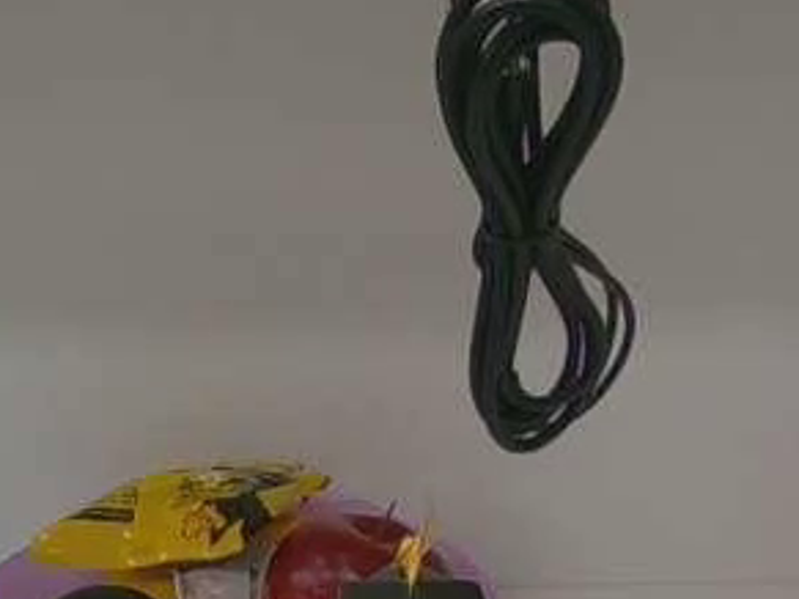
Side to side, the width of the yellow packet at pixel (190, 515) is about 1.5 inches.
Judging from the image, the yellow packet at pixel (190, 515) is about 4.0 inches long.
